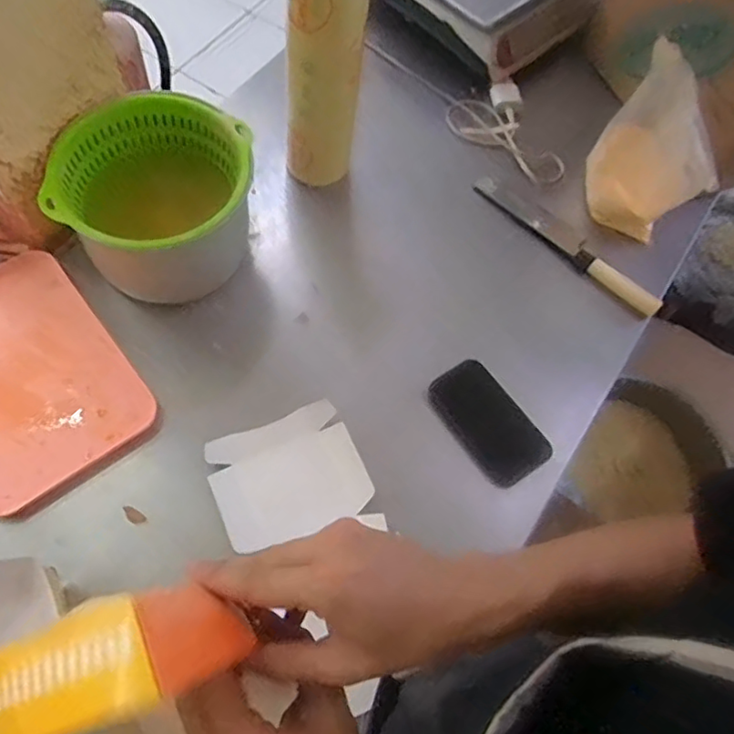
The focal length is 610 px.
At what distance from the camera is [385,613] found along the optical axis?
0.311 m

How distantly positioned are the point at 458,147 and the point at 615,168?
0.764 feet

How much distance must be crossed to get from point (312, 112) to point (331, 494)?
48.9cm

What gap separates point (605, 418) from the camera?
1.433 meters

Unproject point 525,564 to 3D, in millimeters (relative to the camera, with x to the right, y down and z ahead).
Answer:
(94, 118, 371)

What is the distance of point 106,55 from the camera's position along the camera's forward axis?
0.723m

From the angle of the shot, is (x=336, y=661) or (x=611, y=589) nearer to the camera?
(x=336, y=661)

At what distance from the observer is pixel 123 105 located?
75.3cm

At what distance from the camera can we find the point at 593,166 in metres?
0.952

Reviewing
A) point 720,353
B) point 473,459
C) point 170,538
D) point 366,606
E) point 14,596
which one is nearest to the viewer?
point 366,606

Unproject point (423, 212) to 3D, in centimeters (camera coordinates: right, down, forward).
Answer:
(8.3, -23.5, 95.8)

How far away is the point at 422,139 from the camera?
0.998 meters

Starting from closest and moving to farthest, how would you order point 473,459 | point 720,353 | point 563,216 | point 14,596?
point 14,596 → point 473,459 → point 563,216 → point 720,353

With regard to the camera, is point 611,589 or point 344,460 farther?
point 344,460

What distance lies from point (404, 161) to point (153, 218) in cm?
39.6

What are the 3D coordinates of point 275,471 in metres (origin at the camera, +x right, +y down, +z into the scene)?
(-0.105, 0.120, 0.692)

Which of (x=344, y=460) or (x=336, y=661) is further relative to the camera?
(x=344, y=460)

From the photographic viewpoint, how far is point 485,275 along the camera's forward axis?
3.015 ft

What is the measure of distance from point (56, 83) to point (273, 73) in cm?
36.0

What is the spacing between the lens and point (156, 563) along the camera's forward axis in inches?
25.89

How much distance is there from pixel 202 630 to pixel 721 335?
1.370 m

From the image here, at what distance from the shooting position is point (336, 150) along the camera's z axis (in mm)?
862

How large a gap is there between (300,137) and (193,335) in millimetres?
314
